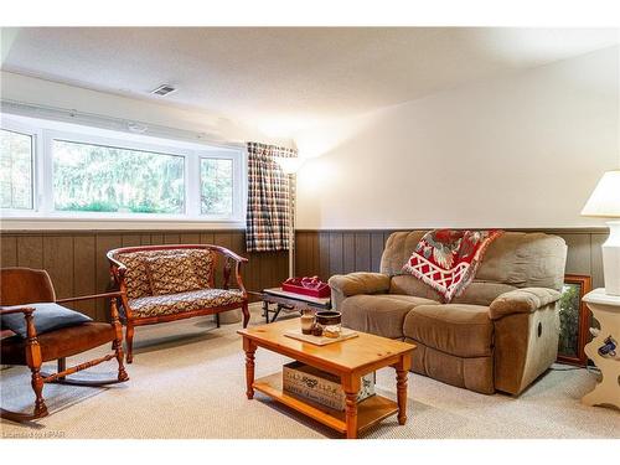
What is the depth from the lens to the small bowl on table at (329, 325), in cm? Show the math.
Edge pixels: (328, 310), (328, 337)
Real size across the view ≈ 13.9 cm
Size in pixels = 337 - 310 = 27 px
Focal length ≈ 400 px
Distance from the camera = focal length * real size / size in pixels = 400 * 13.9 / 27 = 205.9 cm
